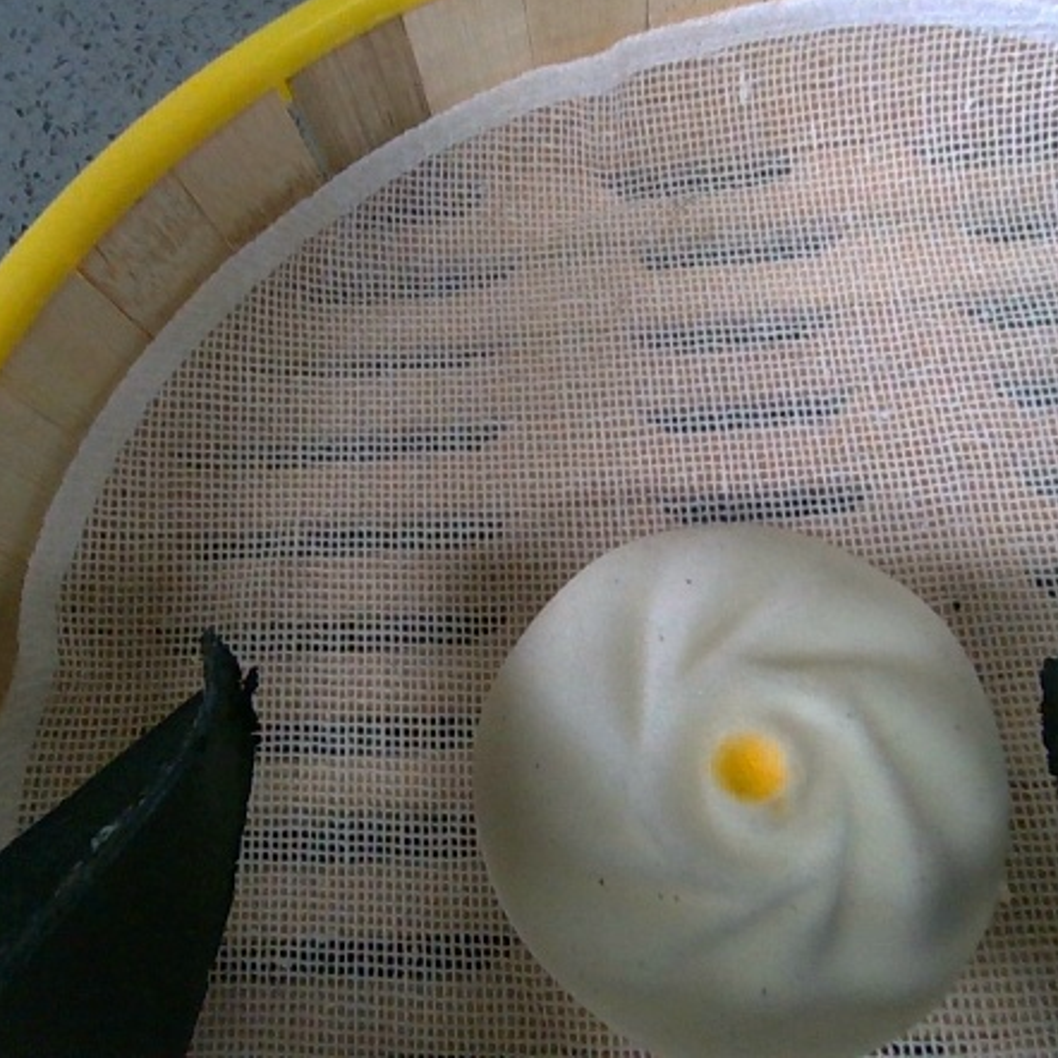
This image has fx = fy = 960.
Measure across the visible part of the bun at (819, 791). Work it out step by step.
Real size ≈ 5.4 cm
Edge pixels: (475, 791), (1008, 791)
Size in pixels = 1008 - 475 = 533 px
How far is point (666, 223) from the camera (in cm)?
14.3
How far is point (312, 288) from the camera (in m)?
0.139
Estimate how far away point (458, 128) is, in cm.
13.8
